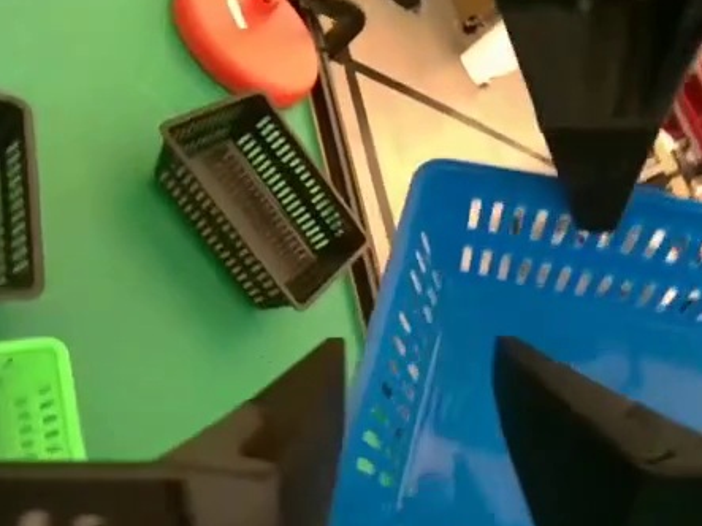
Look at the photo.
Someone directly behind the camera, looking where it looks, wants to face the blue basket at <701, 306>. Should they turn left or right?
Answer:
Right.
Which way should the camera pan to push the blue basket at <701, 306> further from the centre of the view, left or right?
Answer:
Left.
